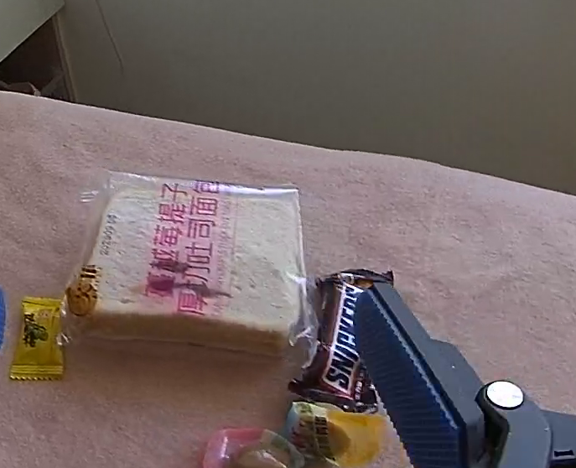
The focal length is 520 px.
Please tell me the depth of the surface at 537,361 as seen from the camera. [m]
0.254 metres
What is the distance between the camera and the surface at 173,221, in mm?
247 millimetres
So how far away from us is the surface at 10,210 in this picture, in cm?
29.0 centimetres
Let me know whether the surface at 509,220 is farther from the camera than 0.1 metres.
yep
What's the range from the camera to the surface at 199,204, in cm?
25.4 centimetres
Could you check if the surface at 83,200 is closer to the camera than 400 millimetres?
yep
